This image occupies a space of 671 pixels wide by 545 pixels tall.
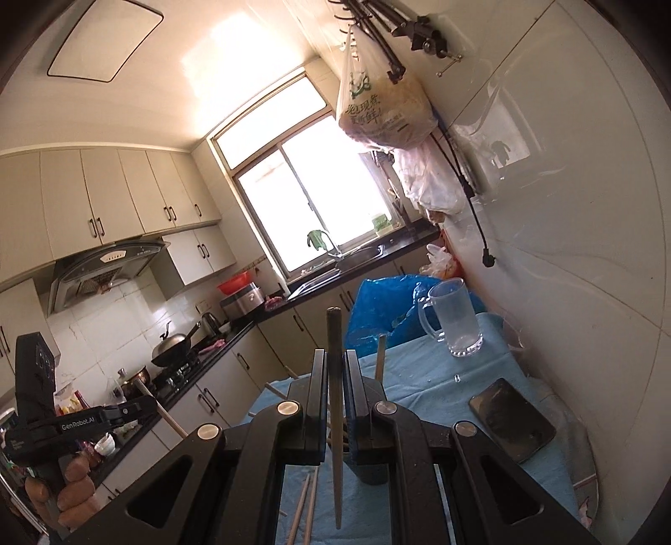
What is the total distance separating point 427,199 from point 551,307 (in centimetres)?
44.0

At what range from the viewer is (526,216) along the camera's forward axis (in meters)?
0.337

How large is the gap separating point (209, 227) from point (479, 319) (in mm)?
2289

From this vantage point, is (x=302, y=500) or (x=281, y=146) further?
(x=281, y=146)

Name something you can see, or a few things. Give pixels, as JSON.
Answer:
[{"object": "chopstick", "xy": [334, 397]}, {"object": "cup", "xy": [369, 465]}]

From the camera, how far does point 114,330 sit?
1248mm

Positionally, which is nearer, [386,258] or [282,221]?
[386,258]

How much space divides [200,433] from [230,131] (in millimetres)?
2769

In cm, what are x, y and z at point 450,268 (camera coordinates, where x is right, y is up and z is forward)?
(61.7, 11.3, 122.1)

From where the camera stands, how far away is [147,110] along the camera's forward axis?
46.03 inches

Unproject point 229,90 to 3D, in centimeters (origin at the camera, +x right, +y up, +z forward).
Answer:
(-86.2, 170.1, 157.5)

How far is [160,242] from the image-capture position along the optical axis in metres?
1.397

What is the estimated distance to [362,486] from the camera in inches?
12.23

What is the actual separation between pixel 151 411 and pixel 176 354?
1.405m

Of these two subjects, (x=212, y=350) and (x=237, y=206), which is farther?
(x=237, y=206)

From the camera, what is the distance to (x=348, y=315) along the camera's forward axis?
5.533 feet

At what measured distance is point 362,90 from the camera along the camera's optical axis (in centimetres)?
44.2

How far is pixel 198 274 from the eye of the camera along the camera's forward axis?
6.094 ft
